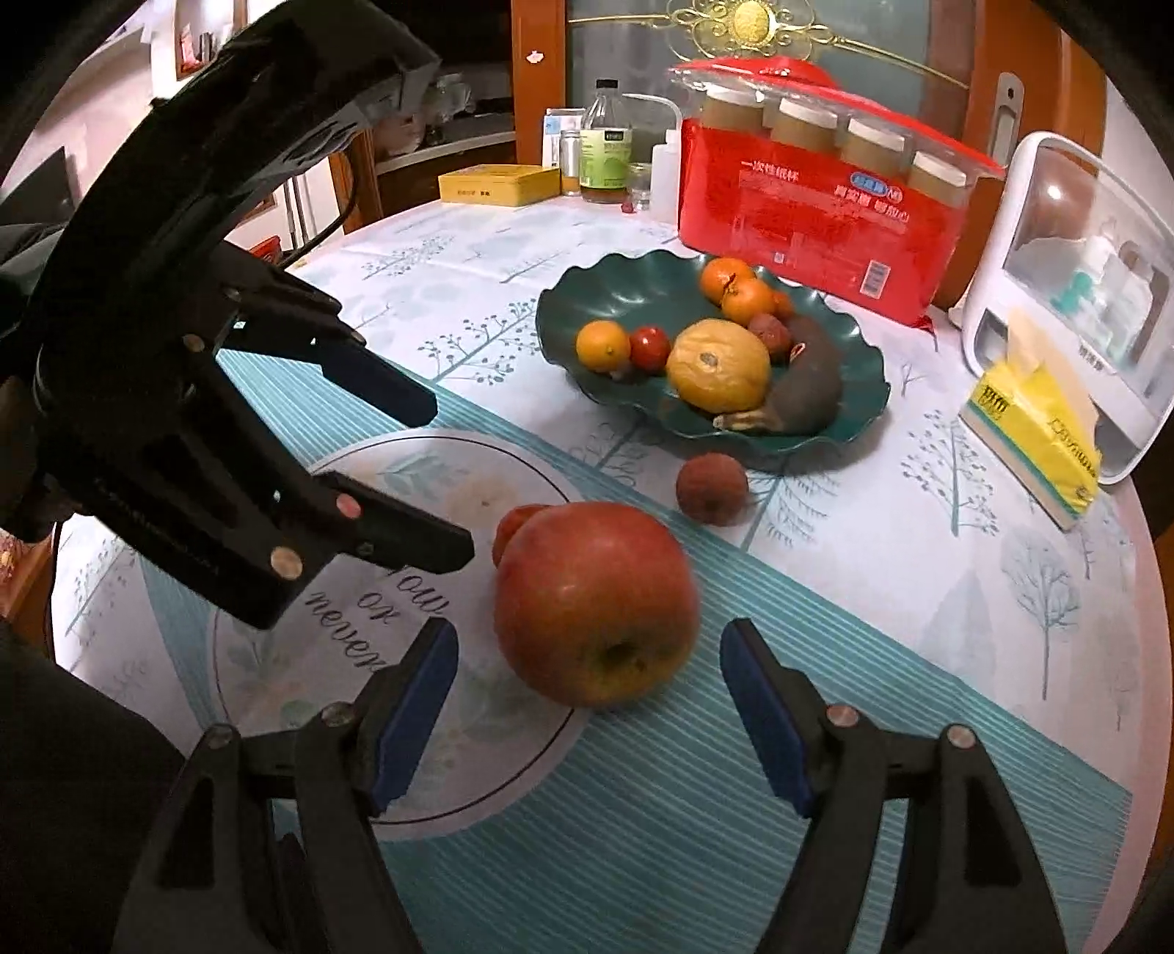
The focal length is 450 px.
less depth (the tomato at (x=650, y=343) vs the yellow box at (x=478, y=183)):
The tomato.
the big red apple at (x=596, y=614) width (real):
2.3 inches.
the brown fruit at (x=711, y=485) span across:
1.2 inches.
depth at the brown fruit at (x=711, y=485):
7.2 inches.
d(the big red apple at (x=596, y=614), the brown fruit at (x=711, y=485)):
3.7 inches.
